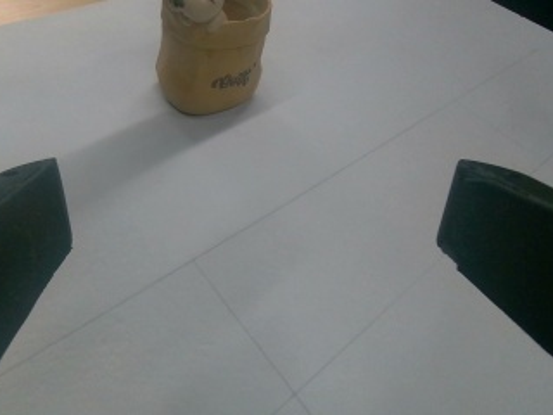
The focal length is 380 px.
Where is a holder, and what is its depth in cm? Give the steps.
Position in the image: (215, 59)
Edges: (158, 57), (260, 57)
Apparent size = 260 − 158 = 102 px
Physical size ≈ 7.7 cm
Depth = focal length × physical size ÷ apparent size = 380 × 7.7 ÷ 102 = 28.7 cm
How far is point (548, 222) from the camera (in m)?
0.064
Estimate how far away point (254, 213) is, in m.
0.255
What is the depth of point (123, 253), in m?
0.227
